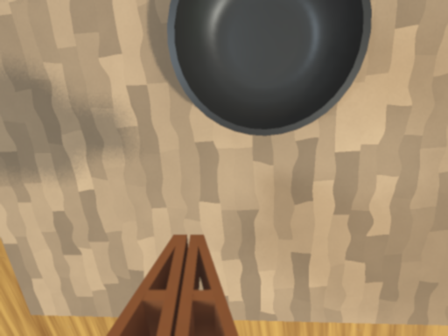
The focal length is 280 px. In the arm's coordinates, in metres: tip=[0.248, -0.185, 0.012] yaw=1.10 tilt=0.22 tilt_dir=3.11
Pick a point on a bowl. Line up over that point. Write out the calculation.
Bowl: at (267, 59)
Going straight down, the gripper lands at: (216, 169)
Offset right in the image ≈ 0.026 m
Offset up in the image ≈ 0.058 m
Image right, in the arm's axes = (cos(yaw), sin(yaw)) = (cos(1.10), sin(1.10)) = (0.454, 0.891)
Image up, in the arm's axes = (-sin(yaw), cos(yaw)) = (-0.891, 0.454)
Move = offset right × image right + offset up × image up = 0.026 × (0.454, 0.891) + 0.058 × (-0.891, 0.454) = (-0.040, 0.049) m
Goal = tip + move = (0.248, -0.185) + (-0.040, 0.049) = (0.208, -0.136) m
Length of the move = √((-0.040)² + 0.049²) = 0.063 m
Lined up before the move (within 0.02 m)? 0.063 ≥ 0.02, so no
